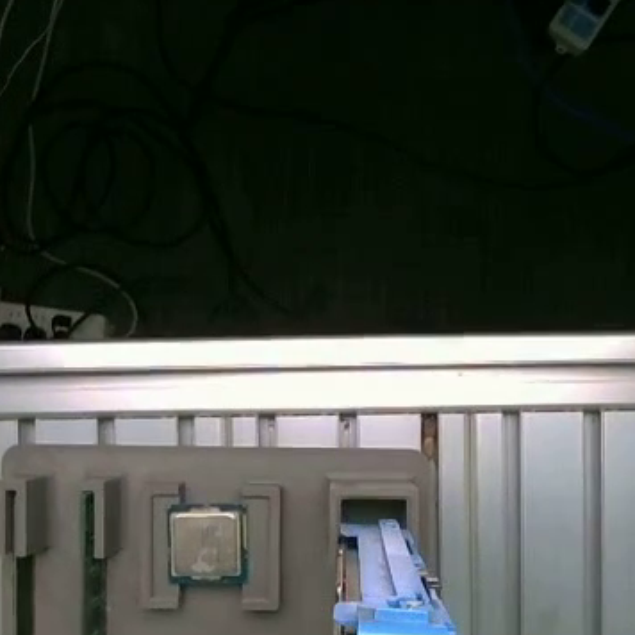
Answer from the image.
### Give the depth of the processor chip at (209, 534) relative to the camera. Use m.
0.328

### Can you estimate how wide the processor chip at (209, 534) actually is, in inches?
1.4

